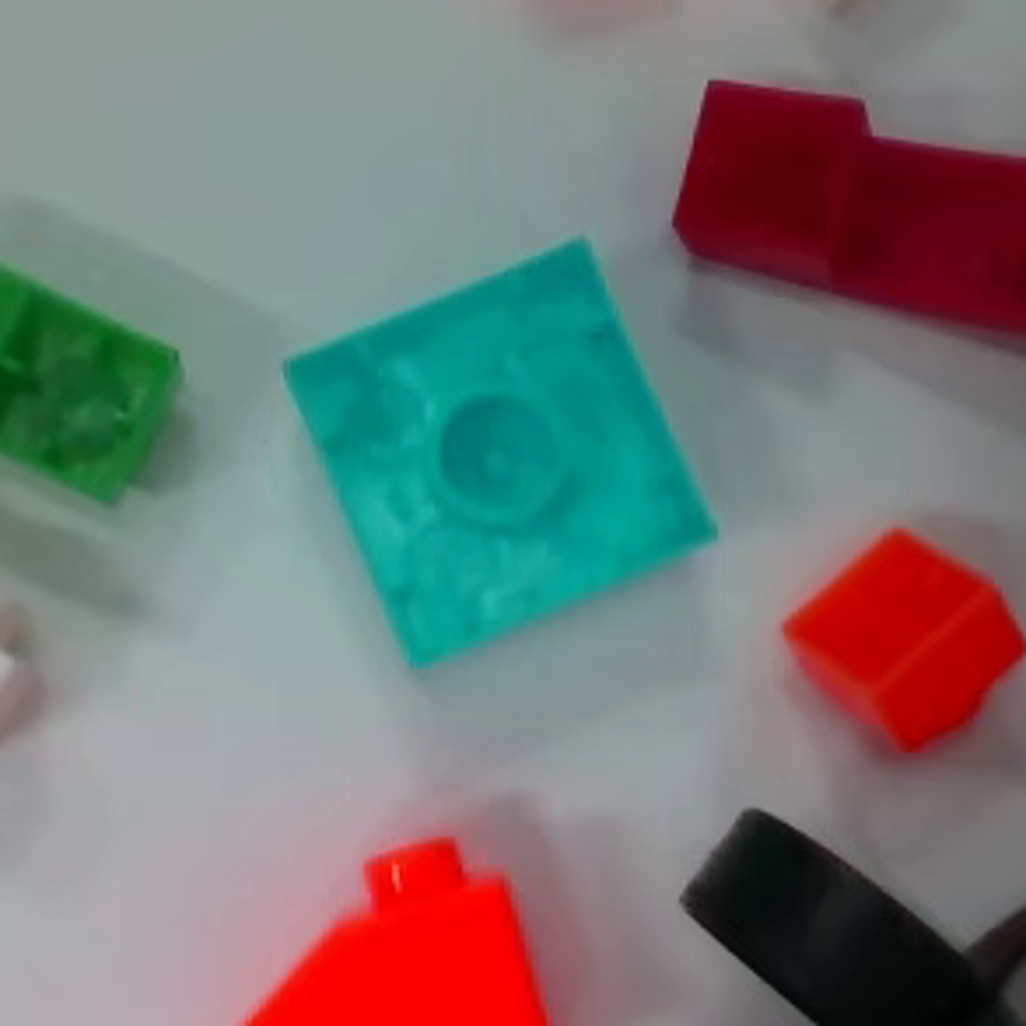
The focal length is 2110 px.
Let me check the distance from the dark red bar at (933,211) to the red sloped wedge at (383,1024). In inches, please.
3.6 in
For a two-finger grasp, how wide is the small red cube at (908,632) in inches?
0.7 in
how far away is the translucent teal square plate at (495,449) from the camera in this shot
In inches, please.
7.8 in
